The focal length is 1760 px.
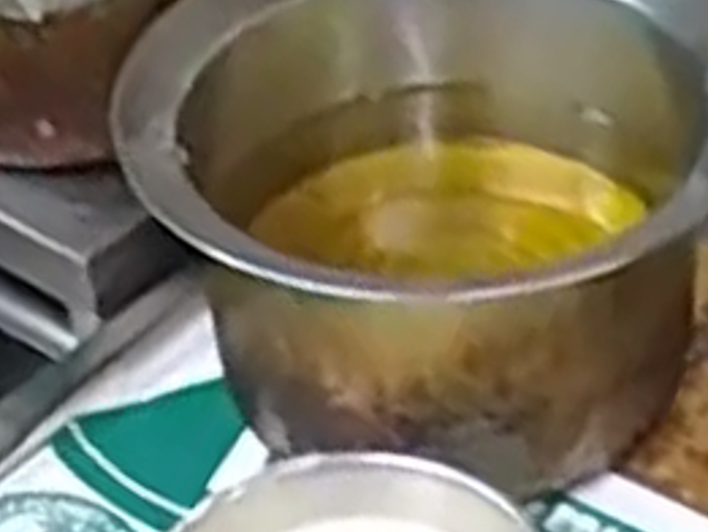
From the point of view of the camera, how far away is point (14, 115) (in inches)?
35.71

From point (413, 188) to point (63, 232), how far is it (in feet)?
0.621

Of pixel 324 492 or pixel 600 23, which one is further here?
pixel 600 23

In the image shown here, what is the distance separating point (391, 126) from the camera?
900mm

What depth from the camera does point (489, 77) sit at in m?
0.884

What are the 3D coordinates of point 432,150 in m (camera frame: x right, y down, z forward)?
(0.041, -0.059, 0.906)

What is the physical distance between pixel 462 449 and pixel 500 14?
0.728 feet

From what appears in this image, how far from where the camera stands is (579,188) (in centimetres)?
89.2

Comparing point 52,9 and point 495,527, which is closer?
point 495,527

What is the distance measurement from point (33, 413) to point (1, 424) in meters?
0.017

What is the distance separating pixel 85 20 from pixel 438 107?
18.0cm

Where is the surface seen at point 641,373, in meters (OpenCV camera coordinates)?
(0.132, 0.049, 0.807)

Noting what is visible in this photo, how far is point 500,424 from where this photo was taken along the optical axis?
2.554 feet

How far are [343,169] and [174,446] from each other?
166 millimetres

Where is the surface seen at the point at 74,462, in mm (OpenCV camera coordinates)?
(-138, 97, 888)

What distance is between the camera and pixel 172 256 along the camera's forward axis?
90.2 centimetres

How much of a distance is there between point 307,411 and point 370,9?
21.0cm

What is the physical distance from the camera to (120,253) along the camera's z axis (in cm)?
88.2

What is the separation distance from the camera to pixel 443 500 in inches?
28.40

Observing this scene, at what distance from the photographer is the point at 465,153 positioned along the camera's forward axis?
90.7 cm
